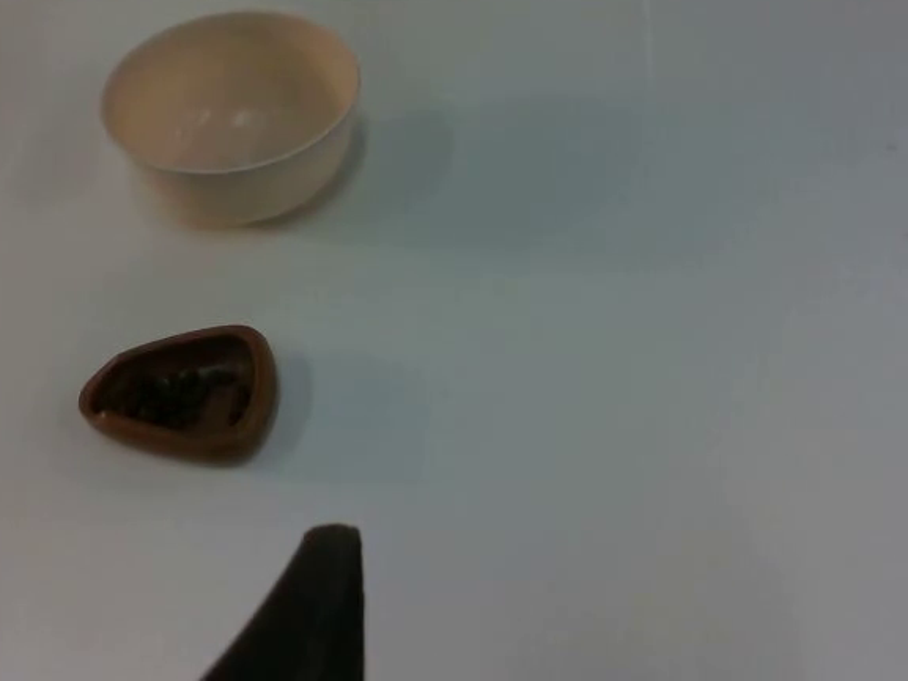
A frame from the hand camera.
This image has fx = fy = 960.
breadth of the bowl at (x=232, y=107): 13.8 centimetres
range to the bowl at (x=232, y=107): 60.8 centimetres
